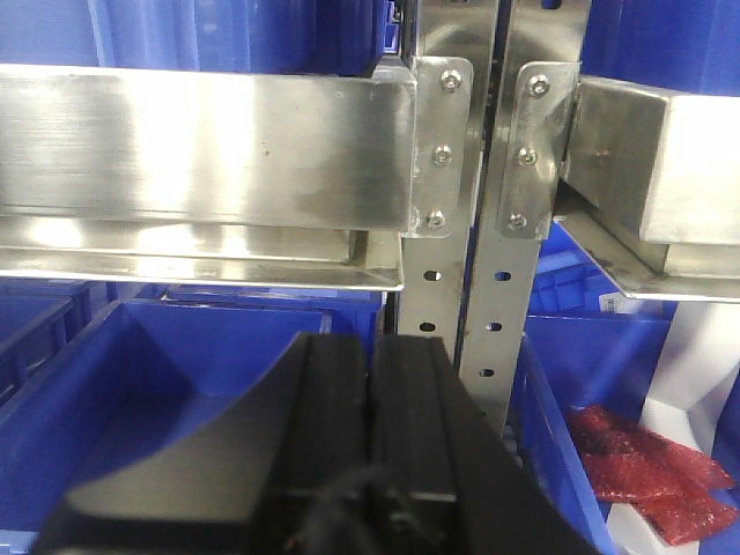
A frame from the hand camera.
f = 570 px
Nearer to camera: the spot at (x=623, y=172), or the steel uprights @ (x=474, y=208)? the spot at (x=623, y=172)
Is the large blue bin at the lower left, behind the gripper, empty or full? The part of it that can be seen looks empty.
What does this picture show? It shows a close view of a metal shelving rack with blue bins above and below its shelves, and a dark, blurry gripper in the foreground.
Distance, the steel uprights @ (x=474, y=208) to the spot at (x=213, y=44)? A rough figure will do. 212 millimeters
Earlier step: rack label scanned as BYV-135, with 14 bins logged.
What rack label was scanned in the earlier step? BYV-135
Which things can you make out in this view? There are metal shelves and uprights with bolted plates, several blue bins, a crumpled red item, some white objects at the right, and a dark gripper in front.
